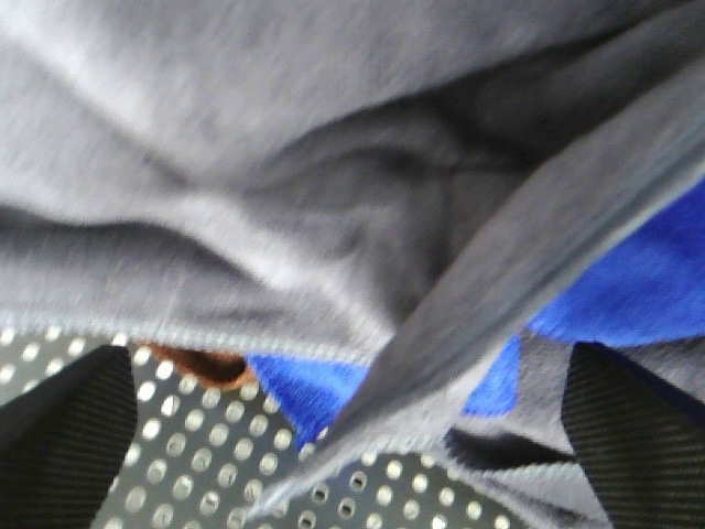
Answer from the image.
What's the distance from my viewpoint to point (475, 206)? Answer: 130 millimetres
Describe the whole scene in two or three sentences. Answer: Crumpled grey fabric fills most of the view, with bright blue cloth and a small bit of reddish-brown material showing beneath it. Under the fabric is a dark surface covered in rows of pale dots or holes. Dark, ridged gripper fingers show at the lower left and right edges.
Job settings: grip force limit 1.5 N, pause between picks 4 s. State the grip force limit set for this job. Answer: The grip force limit is 1.5 N.
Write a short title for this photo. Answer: Grey and blue cloths up close
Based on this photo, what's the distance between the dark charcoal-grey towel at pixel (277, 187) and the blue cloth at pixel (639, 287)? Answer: 86 millimetres
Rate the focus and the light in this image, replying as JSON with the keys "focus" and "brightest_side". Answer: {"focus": "soft", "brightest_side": "upper left"}
